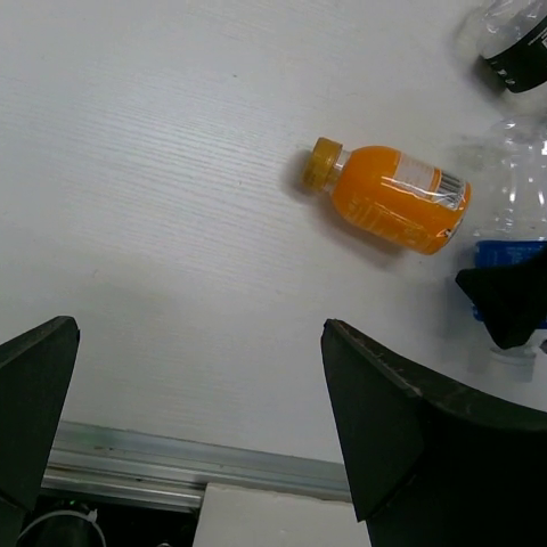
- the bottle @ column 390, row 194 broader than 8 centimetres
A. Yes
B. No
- B
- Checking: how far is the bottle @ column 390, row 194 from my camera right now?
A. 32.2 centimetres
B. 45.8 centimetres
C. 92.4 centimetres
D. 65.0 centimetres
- A
